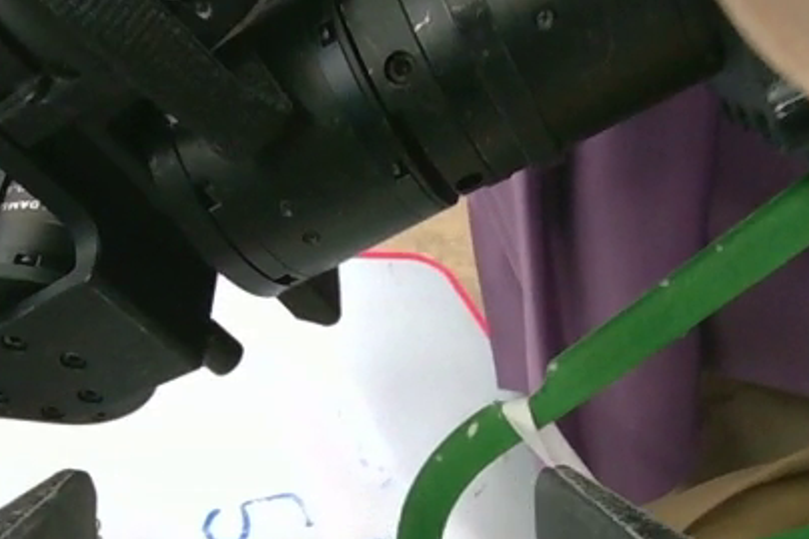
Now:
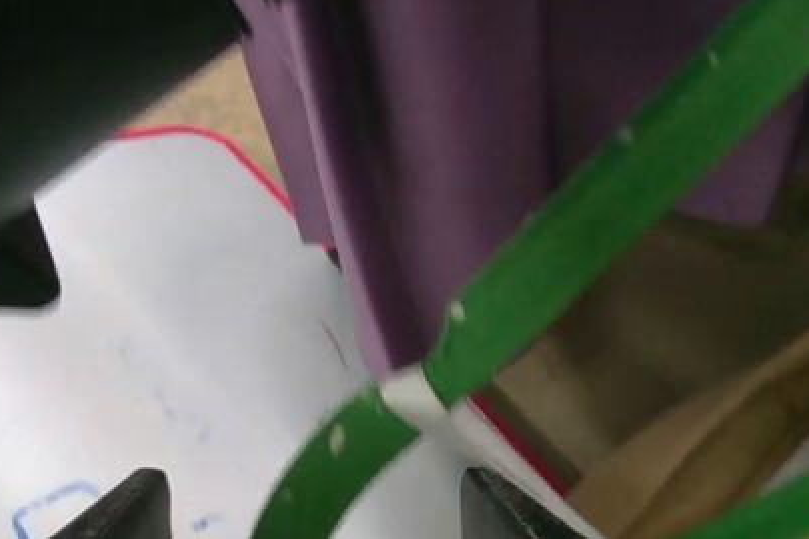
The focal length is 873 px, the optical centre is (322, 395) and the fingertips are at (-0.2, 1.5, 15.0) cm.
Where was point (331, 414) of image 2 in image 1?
[470, 416]
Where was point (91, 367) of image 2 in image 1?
[319, 419]
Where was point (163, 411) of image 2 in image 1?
[360, 461]
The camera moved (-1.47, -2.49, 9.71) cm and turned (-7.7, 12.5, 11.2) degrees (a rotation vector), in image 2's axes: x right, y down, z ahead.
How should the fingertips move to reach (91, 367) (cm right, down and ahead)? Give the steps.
Same point in image 1: (319, 419)
Lens distortion: small
With the camera's turn undone = (319, 419) rotated by (7.7, -12.5, -11.2) degrees = (119, 320)
Shift in y = 320 - 367 = -47 px
Pixels from centre = 320 - 395 = -75 px
Depth = (focal length * move down - pixels from centre * move ahead) / shift = (873 * (-2.49) - (-75) * 9.71) / (-47) = (-2173.77 - (-728.25)) / (-47) = -1445.52 / (-47) = 30.8 cm
Right of the camera = (x - centre x) * depth / focal length = (91 - 322) * 30.8 / 873 = -8.1 cm
Down from the camera = (y - centre y) * depth / focal length = (367 - 395) * 30.8 / 873 = -1.0 cm
Offset = (right, down, depth) - fingertips = (-8.1, -1.0, 30.8) - (-0.2, 1.5, 15.0) = (-7.9, -2.5, 15.8) cm
Between the fingers? no
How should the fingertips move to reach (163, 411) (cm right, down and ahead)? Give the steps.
Same point in image 1: (360, 461)
Lens distortion: small
With the camera's turn undone = (360, 461) rotated by (7.7, -12.5, -11.2) degrees = (170, 354)
Shift in y = 354 - 411 = -57 px
Pixels from centre = 354 - 395 = -41 px
Depth = (focal length * move down - pixels from centre * move ahead) / shift = (873 * (-2.49) - (-41) * 9.71) / (-57) = (-2173.77 - (-398.11)) / (-57) = -1775.66 / (-57) = 31.2 cm
Right of the camera = (x - centre x) * depth / focal length = (163 - 322) * 31.2 / 873 = -5.7 cm
Down from the camera = (y - centre y) * depth / focal length = (411 - 395) * 31.2 / 873 = 0.6 cm
Offset = (right, down, depth) - fingertips = (-5.7, 0.6, 31.2) - (-0.2, 1.5, 15.0) = (-5.5, -0.9, 16.2) cm
Between the fingers? no
